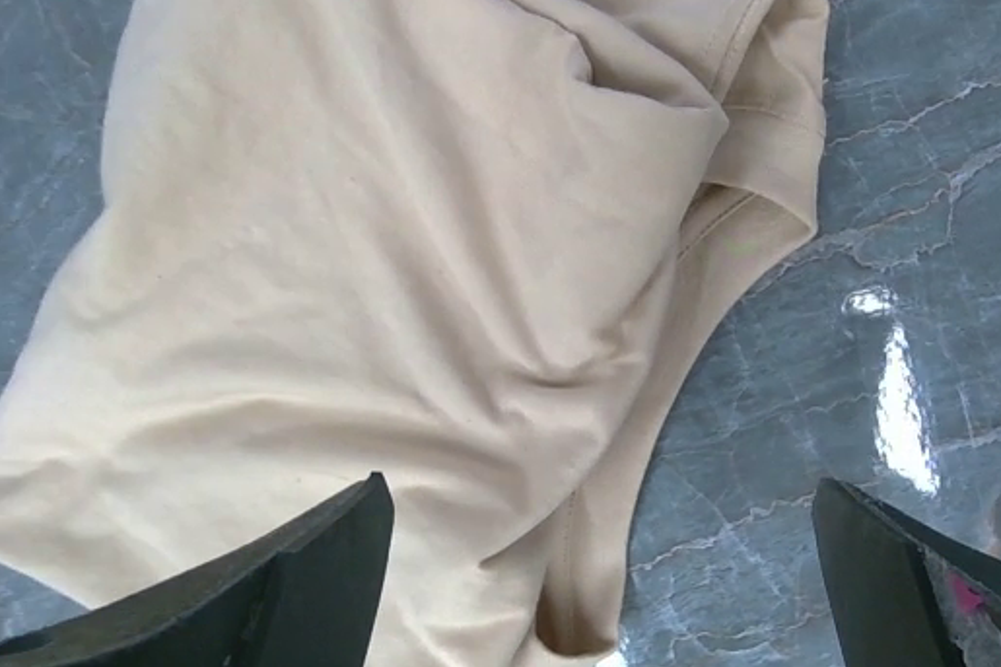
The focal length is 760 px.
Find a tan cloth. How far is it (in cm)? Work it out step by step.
Position in the image: (448, 181)
Endpoints: (86, 237), (662, 419)
Span in pixels = √((662 - 86)² + (419 - 237)²) = 604 px
True span ≈ 19.0 cm
Distance from the camera = focal length × true span / span in pixels = 760 × 19.0 / 604 = 23.9 cm
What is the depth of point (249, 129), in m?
0.231
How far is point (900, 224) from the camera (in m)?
0.228
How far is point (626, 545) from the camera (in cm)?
26.2
